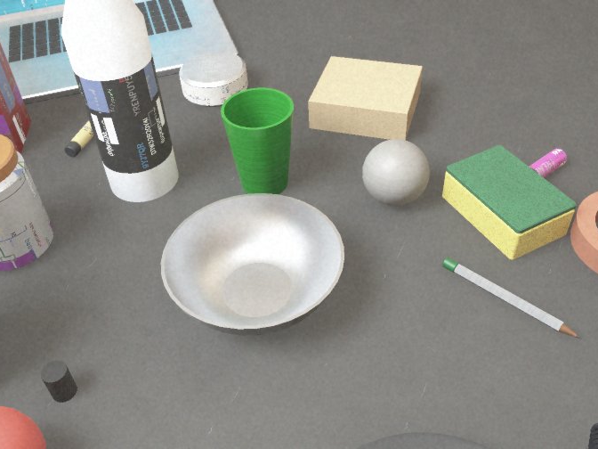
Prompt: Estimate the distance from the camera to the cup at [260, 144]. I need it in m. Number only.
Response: 0.631

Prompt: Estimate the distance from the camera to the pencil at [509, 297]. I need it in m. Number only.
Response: 0.572

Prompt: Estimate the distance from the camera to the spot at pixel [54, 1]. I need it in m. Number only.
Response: 0.998

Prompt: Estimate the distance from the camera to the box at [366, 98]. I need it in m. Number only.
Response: 0.746

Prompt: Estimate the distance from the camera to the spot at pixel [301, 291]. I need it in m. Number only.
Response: 0.590

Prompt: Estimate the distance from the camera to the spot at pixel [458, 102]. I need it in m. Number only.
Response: 0.801

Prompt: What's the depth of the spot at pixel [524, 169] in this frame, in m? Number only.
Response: 0.643

